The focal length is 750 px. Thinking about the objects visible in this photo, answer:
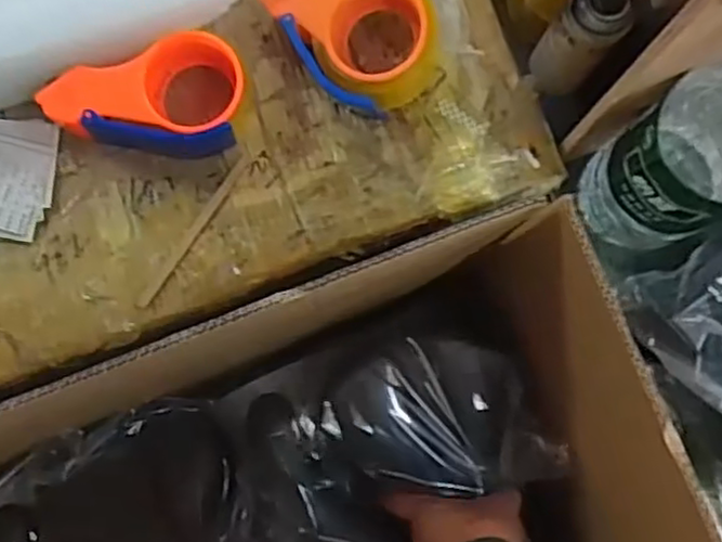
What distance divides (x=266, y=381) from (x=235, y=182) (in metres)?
0.218

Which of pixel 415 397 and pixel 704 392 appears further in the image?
pixel 415 397

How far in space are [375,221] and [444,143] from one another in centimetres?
8.3

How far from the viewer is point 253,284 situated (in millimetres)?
588

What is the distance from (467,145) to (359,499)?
1.117 ft

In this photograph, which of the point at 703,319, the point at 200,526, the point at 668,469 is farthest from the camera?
the point at 200,526

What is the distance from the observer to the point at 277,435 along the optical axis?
637mm

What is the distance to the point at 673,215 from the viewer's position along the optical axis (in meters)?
0.577

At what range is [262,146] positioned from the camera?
0.610m

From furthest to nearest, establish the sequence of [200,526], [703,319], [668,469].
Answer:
1. [200,526]
2. [703,319]
3. [668,469]

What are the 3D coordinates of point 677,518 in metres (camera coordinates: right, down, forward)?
(0.200, 0.157, 0.490)

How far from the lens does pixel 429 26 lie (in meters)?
0.561

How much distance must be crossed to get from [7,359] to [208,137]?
0.228 m

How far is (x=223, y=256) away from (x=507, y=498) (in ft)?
1.045

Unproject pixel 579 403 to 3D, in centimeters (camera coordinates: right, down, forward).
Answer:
(17.3, 10.5, 60.8)

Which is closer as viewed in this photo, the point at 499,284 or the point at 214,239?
the point at 214,239

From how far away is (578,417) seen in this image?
0.621 metres

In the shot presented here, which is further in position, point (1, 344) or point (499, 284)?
point (499, 284)

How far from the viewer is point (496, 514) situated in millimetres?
625

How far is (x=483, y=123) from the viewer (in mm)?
608

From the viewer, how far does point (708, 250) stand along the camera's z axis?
577mm

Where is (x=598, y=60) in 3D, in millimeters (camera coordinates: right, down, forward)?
(181, -162, 588)

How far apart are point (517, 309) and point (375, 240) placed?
154 mm
